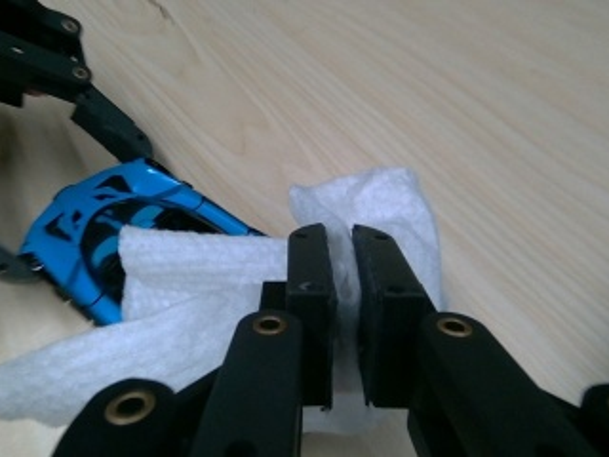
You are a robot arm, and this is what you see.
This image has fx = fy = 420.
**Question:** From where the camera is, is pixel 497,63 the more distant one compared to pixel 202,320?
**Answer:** Yes

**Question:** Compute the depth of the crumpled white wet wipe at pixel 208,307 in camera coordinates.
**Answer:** 0.107 m

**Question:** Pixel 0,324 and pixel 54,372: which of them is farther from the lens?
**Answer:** Pixel 0,324

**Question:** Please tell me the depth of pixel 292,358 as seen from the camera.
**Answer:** 0.061 m

